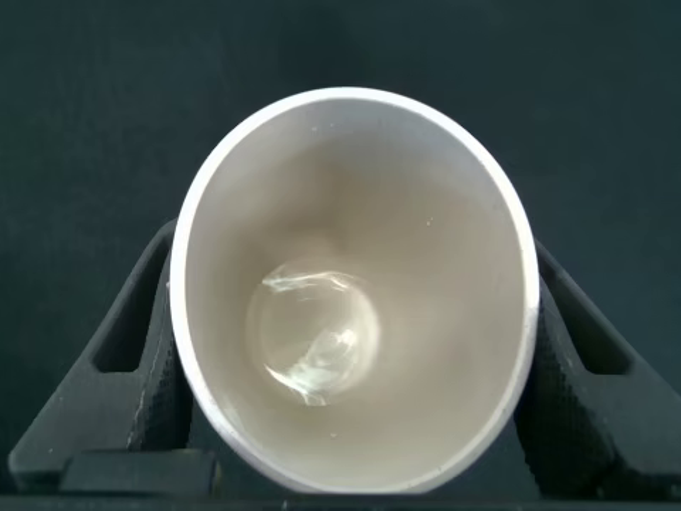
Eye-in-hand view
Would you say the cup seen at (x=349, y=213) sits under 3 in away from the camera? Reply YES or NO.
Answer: NO.
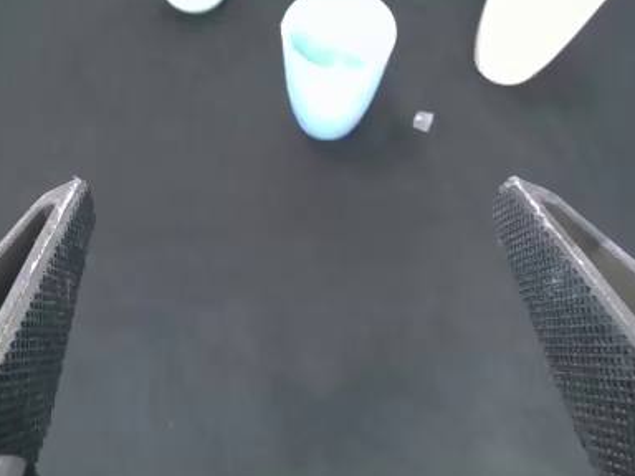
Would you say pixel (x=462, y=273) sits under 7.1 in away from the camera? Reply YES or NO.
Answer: NO.
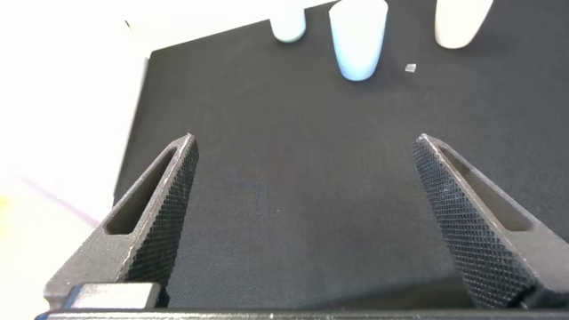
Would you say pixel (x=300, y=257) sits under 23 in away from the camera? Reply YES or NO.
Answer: YES.
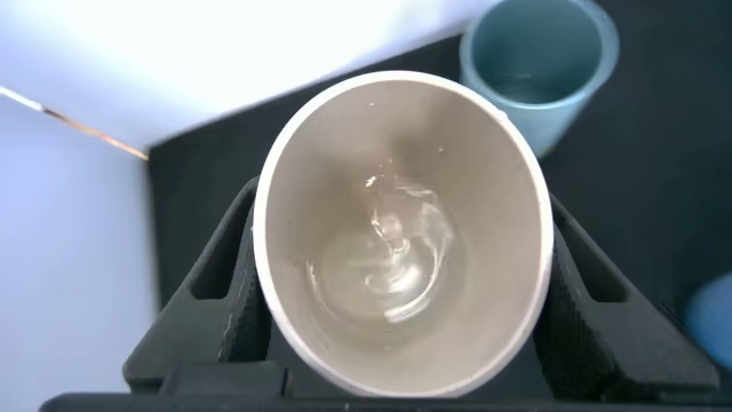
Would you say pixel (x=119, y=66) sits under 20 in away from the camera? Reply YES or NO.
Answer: YES.
